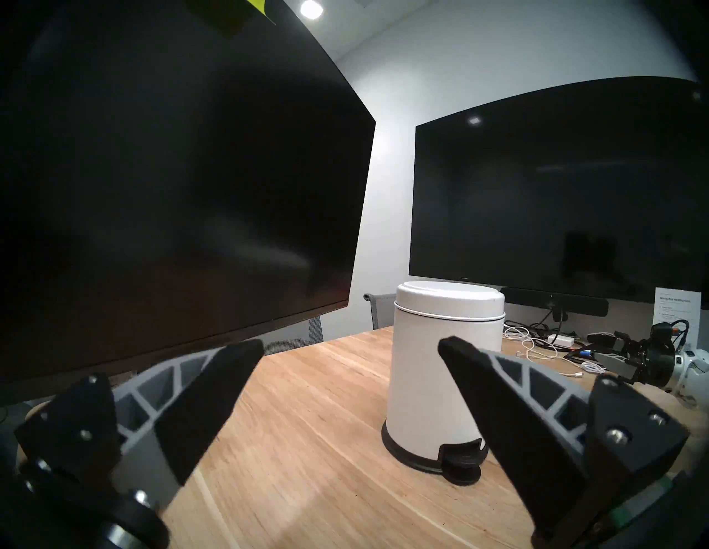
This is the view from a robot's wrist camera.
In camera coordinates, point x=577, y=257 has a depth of 1.021 metres.
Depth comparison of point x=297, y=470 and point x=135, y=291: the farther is point x=297, y=470.
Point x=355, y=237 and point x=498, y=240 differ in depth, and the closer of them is point x=355, y=237.
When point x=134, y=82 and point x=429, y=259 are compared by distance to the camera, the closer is point x=134, y=82.
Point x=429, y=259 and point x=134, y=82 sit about 1.576 metres from each other.
